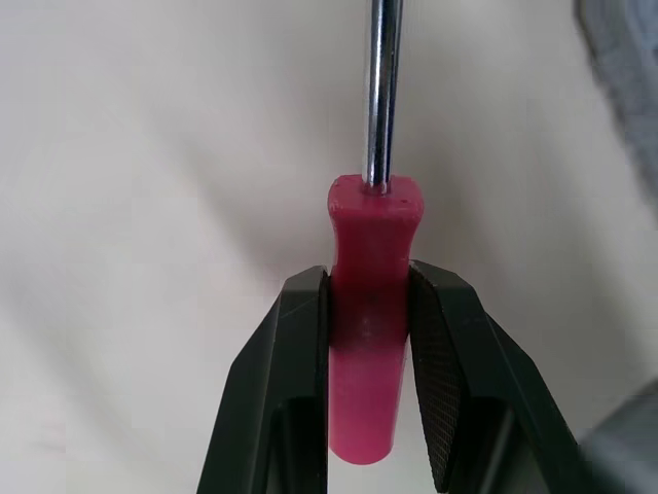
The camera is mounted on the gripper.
How much further from the camera does the spot at (621, 188) appear to be than the spot at (506, 347)?
(1) 15.8 cm
(2) 28.0 cm
(3) 8.9 cm
Answer: 3
Where along the depth axis is the long shaft seen at (382, 93), counting from the camera?
(1) 4.2 cm
(2) 7.5 cm
(3) 23.3 cm
(4) 13.2 cm
Answer: 2
Verify: the spot at (473, 320) has smaller depth from the camera than the spot at (600, 94).
(1) Yes
(2) No
Answer: 1
How far does the camera sit from the spot at (253, 285)?
(1) 7.8 cm
(2) 21.5 cm
(3) 4.7 cm
(4) 13.0 cm
Answer: 4
If you measured straight from the long shaft seen at (382, 93) to the spot at (473, 320) with a ruler, what would you get?
(1) 4.4 cm
(2) 8.4 cm
Answer: 1
How far apart, point to point, are the spot at (506, 347) and the spot at (621, 188)?
(1) 12.7 cm
(2) 27.6 cm
Answer: 1
The spot at (465, 23) and the spot at (612, 83): distance?
(1) 8.4 cm
(2) 3.9 cm
(3) 2.6 cm
(4) 5.7 cm
Answer: 4
